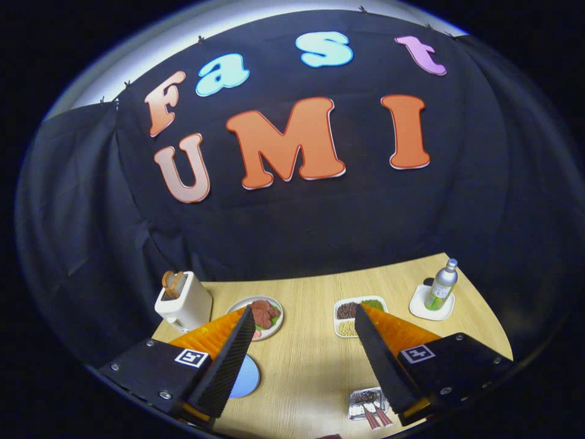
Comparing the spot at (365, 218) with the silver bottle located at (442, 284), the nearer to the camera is the silver bottle located at (442, 284).
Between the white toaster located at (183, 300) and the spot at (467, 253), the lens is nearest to the white toaster located at (183, 300).
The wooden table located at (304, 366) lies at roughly 35.2 cm from the camera.
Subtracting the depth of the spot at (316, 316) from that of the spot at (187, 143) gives 12.3 cm.
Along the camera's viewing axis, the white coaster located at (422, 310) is 40.5 cm out.
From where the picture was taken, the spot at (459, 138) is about 44.5 cm away.
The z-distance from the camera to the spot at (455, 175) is 51.7 cm.
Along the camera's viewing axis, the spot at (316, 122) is 53.5 cm out.
